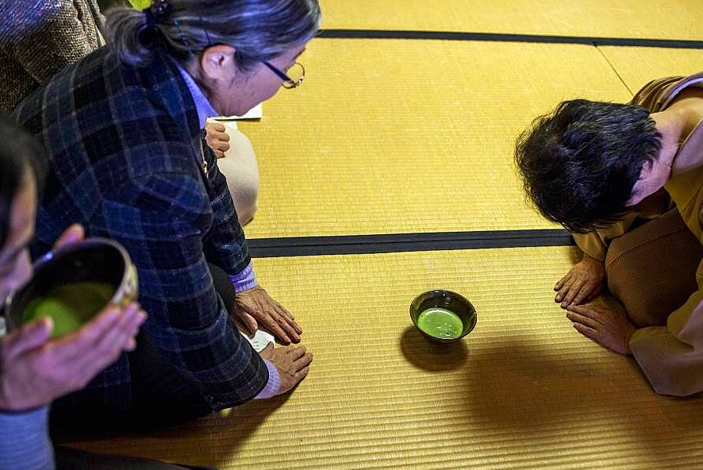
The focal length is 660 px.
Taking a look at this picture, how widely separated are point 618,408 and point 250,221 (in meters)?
1.19

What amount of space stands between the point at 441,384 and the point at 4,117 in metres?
1.23

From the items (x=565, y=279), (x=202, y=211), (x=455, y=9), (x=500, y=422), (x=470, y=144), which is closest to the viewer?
(x=202, y=211)

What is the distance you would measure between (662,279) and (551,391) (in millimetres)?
463

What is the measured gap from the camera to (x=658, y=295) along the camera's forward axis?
6.00ft

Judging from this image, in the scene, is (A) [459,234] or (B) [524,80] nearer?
(A) [459,234]

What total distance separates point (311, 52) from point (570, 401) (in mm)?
1704

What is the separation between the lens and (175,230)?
3.96ft

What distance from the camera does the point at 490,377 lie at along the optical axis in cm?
176

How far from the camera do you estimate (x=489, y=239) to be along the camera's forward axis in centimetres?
210

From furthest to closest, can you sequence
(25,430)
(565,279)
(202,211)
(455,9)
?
(455,9) → (565,279) → (202,211) → (25,430)

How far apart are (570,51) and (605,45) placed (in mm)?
190

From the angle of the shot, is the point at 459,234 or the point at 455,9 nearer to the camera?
the point at 459,234

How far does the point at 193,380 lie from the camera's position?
1471 millimetres

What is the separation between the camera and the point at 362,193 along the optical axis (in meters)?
2.19

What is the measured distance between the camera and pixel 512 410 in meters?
1.68

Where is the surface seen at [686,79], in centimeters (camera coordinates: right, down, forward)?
(89, -41, 174)

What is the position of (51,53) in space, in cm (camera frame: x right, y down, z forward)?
(-74, -45, 167)

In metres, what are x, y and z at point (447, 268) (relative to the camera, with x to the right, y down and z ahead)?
(0.29, 0.10, 2.02)

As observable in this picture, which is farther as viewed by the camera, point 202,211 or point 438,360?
point 438,360

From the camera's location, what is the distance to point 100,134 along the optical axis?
1214mm

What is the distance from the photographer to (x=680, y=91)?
175 centimetres

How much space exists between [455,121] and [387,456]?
1.37 meters
